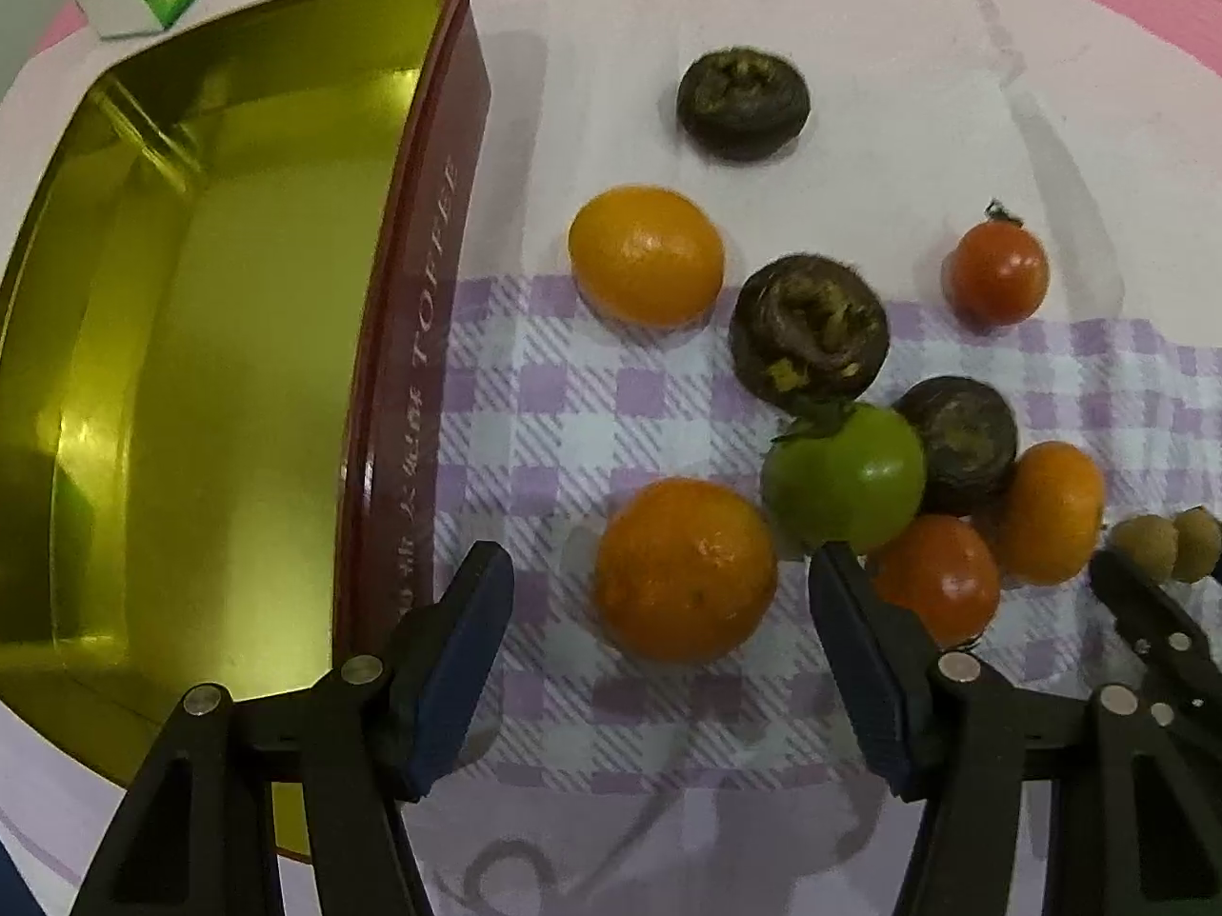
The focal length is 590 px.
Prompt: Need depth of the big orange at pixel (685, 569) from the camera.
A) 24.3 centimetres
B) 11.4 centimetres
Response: B

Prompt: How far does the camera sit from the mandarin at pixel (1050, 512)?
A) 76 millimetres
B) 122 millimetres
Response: B

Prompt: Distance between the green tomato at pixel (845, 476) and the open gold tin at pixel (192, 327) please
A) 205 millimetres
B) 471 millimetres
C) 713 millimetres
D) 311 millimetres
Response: A

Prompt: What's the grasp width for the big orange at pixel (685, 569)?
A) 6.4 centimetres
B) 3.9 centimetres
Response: B

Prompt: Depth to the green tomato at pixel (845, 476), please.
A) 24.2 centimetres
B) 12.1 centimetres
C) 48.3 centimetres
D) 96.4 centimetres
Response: B

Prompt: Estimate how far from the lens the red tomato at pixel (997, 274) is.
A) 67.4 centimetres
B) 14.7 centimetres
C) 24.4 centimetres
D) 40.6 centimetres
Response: B

